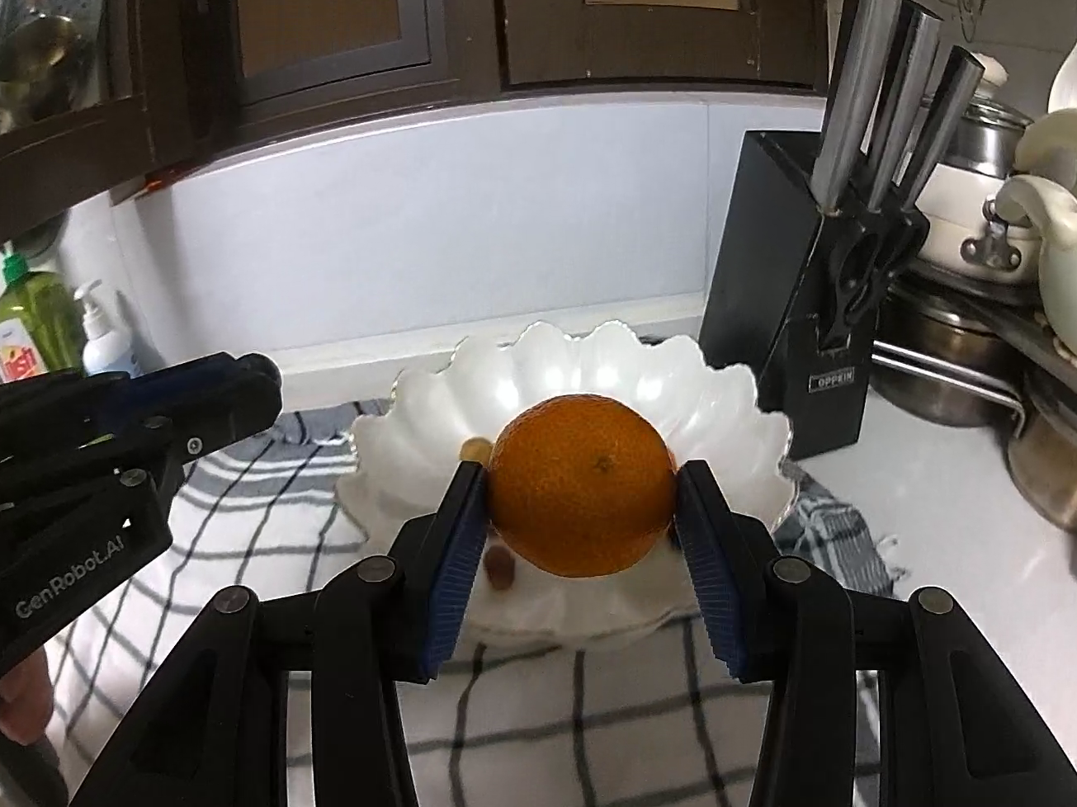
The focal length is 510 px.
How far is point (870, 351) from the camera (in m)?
0.34
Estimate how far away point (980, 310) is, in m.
0.30
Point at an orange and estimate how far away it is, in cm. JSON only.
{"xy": [582, 480], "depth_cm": 10.8}
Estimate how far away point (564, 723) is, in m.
0.20
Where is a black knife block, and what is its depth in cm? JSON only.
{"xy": [770, 309], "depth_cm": 33.1}
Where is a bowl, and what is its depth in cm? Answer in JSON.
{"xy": [706, 413], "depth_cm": 36.4}
